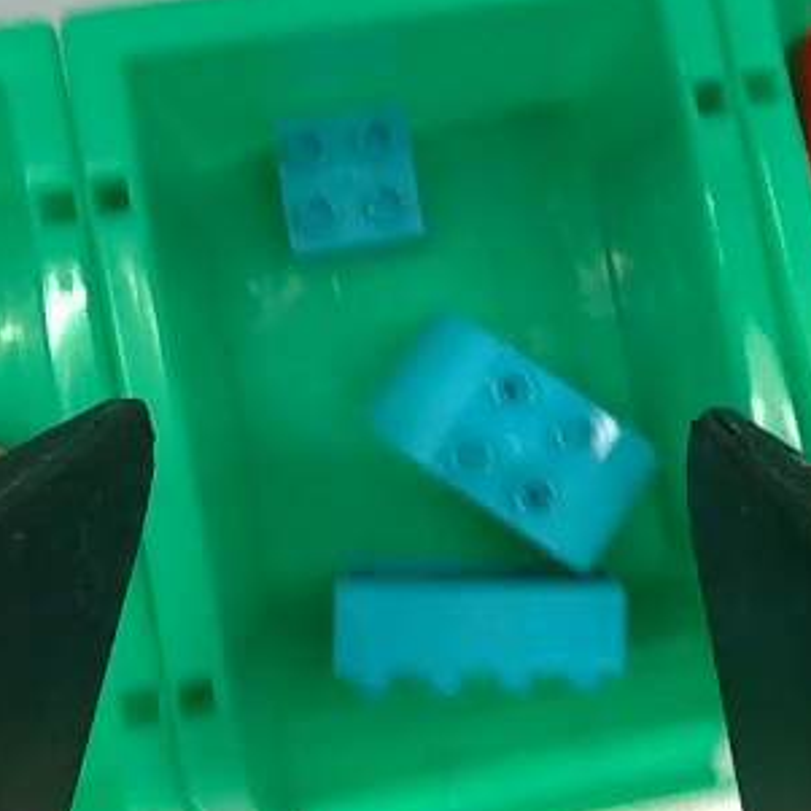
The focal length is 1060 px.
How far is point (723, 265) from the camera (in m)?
0.191
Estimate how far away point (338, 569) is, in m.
0.255
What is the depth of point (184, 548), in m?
0.180
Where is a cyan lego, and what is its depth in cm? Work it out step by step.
Pixel: (510, 437)
Edges: (401, 362), (623, 514)
Apparent size = √((623 − 401)² + (514 − 362)²) = 269 px
Physical size ≈ 5.8 cm
Distance = focal length × physical size / apparent size = 1060 × 5.8 / 269 = 22.9 cm
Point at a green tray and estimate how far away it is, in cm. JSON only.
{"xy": [596, 224], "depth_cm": 26.6}
